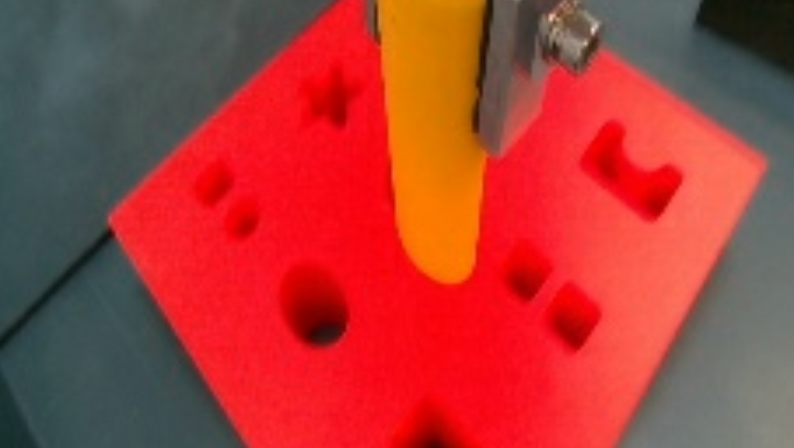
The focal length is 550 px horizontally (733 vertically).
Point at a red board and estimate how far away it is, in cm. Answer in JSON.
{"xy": [372, 393], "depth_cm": 22.3}
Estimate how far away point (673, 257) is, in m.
0.239
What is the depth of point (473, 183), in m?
0.159
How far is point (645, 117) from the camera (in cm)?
27.6
